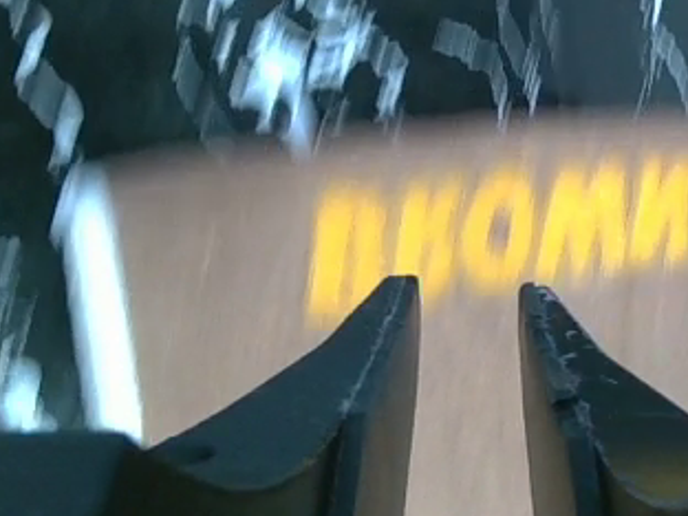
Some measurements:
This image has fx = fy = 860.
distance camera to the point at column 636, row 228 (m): 0.278
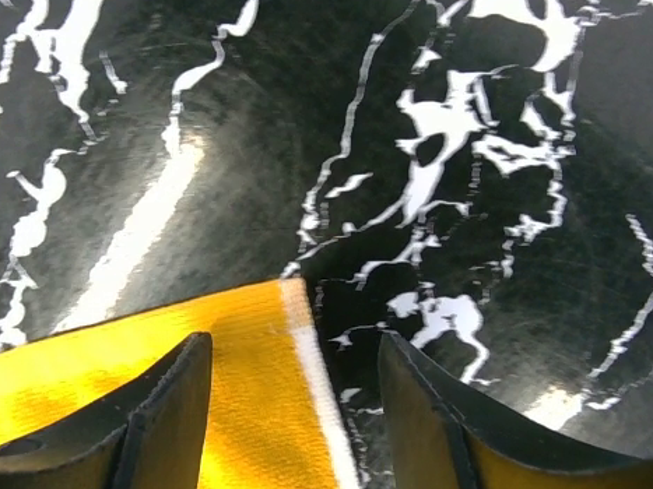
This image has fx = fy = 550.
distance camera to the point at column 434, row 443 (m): 0.089
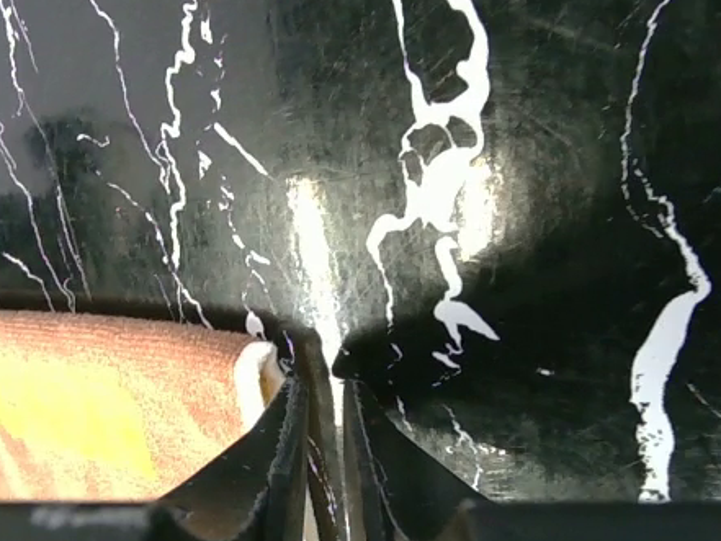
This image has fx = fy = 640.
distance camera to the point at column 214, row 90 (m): 0.144
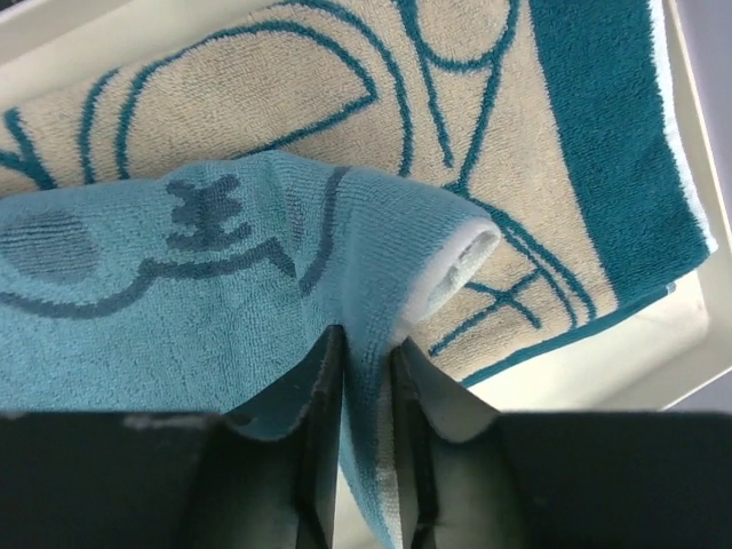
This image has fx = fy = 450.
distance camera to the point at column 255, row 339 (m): 0.179
